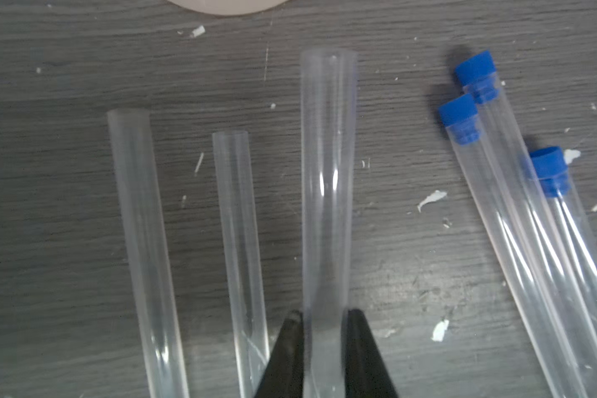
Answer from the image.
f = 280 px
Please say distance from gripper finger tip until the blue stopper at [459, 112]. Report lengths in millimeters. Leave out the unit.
105
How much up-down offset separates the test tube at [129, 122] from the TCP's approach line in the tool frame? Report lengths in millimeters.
up 48
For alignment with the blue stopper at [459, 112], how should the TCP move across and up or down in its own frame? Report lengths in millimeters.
right 65, up 52
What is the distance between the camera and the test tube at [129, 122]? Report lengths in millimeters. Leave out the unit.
128
